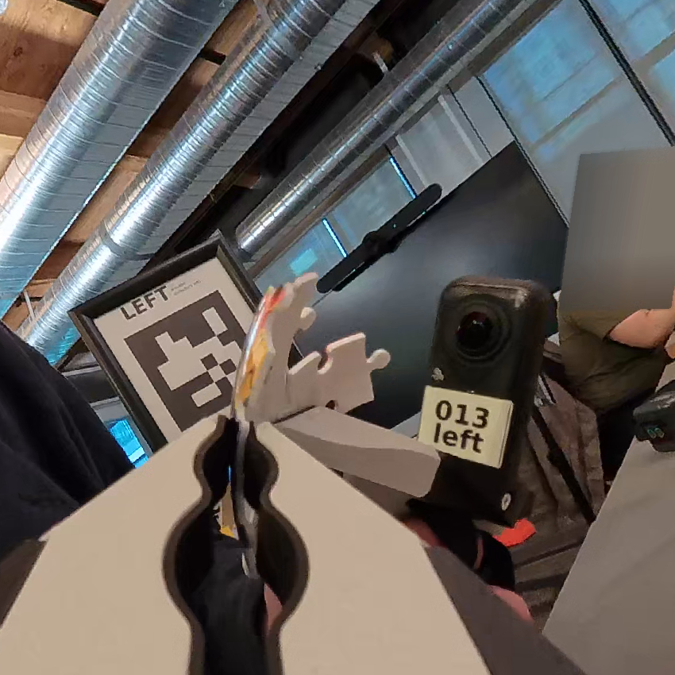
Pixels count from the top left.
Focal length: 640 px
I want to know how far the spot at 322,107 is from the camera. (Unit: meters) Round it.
5.21

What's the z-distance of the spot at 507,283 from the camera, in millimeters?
295

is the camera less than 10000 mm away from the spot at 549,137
Yes

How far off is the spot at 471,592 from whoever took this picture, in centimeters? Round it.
9

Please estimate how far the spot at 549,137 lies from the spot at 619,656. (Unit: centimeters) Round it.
515

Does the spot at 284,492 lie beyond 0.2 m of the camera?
No

